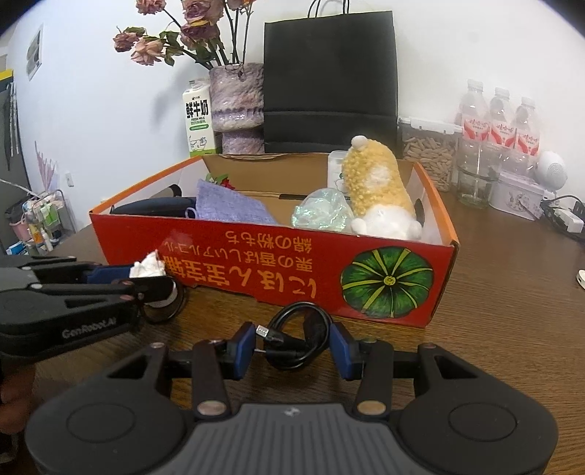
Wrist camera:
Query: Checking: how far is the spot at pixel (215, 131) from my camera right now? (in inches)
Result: 22.6 in.
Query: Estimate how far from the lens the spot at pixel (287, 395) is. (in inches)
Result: 5.7 in.
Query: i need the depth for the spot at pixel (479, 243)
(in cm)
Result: 27.9 cm.
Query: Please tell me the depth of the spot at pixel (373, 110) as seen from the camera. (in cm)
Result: 40.0 cm.
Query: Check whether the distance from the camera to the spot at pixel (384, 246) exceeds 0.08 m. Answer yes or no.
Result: Yes.
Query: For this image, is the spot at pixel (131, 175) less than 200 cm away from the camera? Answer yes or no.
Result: Yes.
